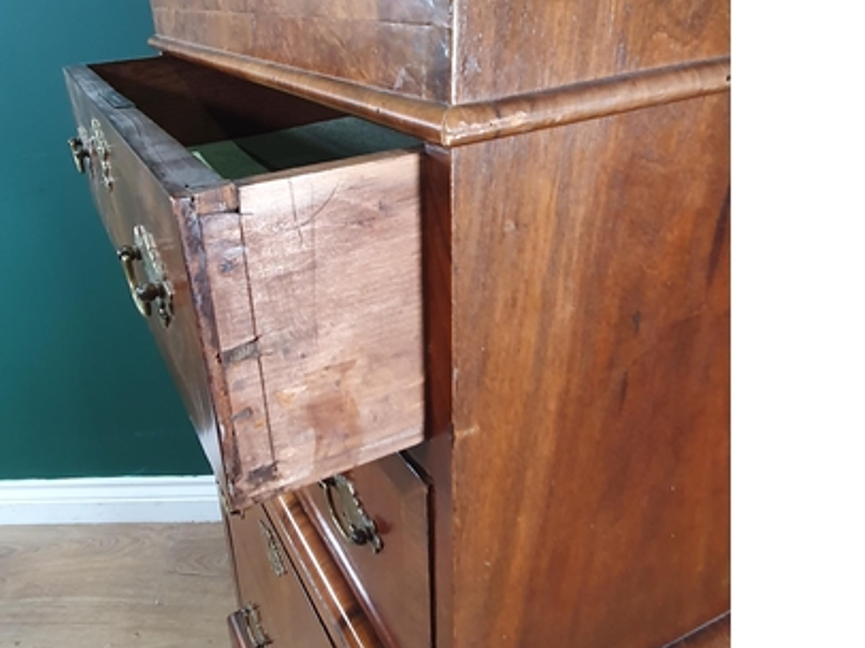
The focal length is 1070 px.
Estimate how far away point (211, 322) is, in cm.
72.5
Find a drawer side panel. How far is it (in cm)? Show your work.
Position in the image: (335, 316)
Edges: (327, 474), (344, 163)
Span in the image = √((344 - 327)² + (474 - 163)²) = 311 px
True span ≈ 22.5 cm
Distance = focal length × true span / span in the image = 1070 × 22.5 / 311 = 77.4 cm
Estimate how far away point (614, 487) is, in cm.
94.3
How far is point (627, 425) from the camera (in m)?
0.922
